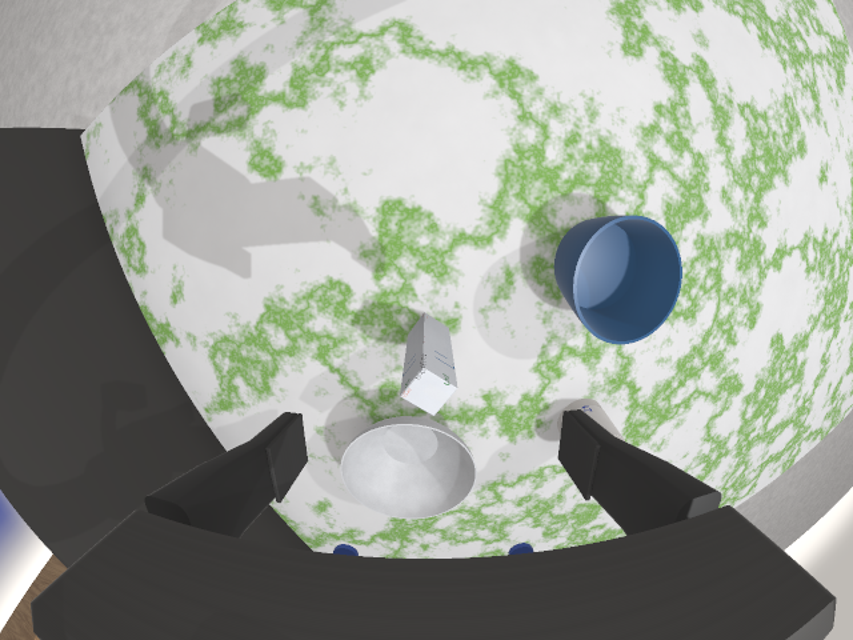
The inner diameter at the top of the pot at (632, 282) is 4.2 inches.
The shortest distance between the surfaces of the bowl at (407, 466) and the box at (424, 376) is 2.0 inches.
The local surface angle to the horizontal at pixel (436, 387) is 1 degree.
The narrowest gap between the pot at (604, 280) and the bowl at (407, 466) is 6.3 inches.
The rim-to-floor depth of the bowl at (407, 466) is 2.3 inches.
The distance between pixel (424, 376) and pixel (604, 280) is 8.6 inches.
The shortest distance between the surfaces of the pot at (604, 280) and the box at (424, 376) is 4.3 inches.
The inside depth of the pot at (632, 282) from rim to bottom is 2.6 inches.
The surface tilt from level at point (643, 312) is 83 degrees.
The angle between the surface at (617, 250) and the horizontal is 0 degrees.
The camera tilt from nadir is 20 degrees.
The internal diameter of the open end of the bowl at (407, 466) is 5.5 inches.
